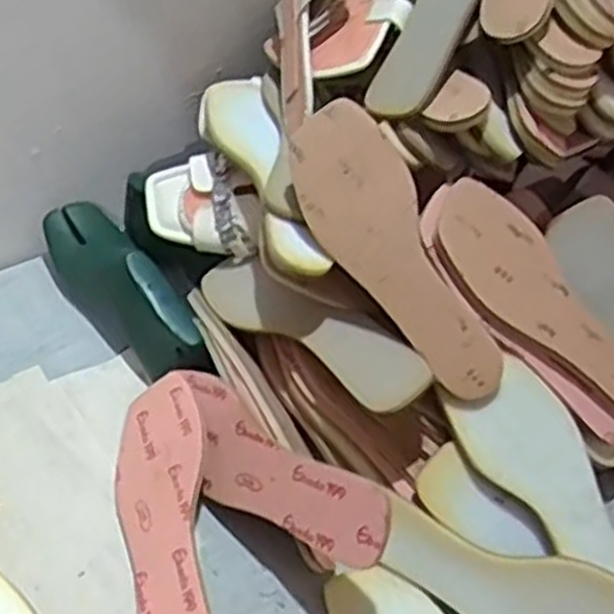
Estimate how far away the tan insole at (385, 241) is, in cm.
63.8
